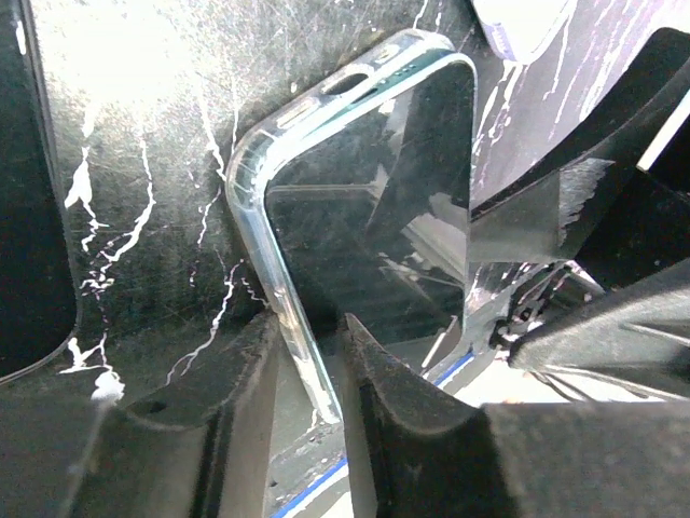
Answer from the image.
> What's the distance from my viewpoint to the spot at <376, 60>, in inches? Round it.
4
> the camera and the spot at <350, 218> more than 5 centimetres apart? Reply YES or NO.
YES.
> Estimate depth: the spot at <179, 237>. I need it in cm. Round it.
10
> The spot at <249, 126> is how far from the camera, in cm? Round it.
10
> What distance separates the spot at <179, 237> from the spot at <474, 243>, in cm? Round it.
13
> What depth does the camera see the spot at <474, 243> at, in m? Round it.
0.19
